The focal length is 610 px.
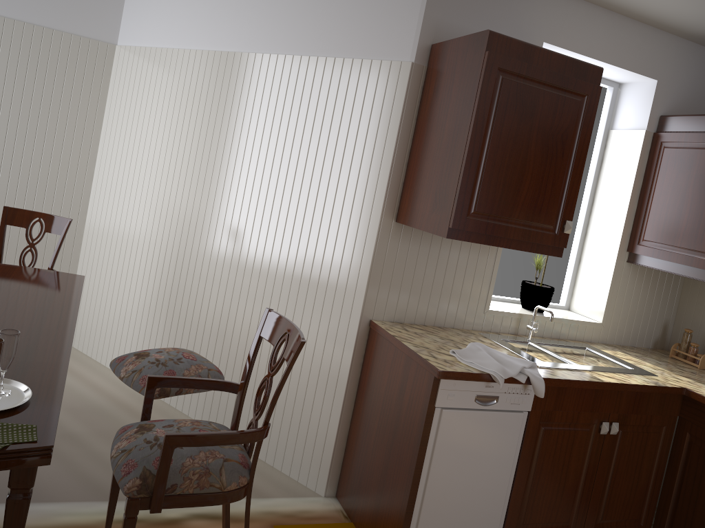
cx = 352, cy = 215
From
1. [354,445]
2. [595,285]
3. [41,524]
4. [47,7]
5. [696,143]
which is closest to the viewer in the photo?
[41,524]

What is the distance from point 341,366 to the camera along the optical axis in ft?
8.84

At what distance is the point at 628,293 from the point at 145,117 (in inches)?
114

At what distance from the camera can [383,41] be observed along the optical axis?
2694mm

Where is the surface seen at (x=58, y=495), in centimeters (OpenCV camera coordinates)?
(-113, 108, 234)

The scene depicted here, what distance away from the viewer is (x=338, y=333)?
272cm

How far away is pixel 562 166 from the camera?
7.83 ft

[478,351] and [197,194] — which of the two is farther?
[197,194]

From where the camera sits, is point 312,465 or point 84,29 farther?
point 84,29

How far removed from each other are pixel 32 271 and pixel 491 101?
2007mm

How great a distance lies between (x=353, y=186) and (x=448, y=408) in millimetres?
1040

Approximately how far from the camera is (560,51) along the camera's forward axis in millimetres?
2919

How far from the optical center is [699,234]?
2.81 metres

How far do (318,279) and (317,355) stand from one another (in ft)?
1.13

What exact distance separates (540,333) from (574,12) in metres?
1.56

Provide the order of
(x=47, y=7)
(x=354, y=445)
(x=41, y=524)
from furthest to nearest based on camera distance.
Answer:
1. (x=47, y=7)
2. (x=354, y=445)
3. (x=41, y=524)

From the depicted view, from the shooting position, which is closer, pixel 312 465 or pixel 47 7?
pixel 312 465

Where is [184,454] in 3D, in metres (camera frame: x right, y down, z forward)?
(-0.45, 0.65, 1.64)

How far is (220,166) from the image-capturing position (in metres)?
3.23

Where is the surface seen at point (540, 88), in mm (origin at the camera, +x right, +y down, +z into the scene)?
(714, -482, 2307)

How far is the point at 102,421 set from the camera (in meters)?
3.00

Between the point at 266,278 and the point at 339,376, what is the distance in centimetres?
62

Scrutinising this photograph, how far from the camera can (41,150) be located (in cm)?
378
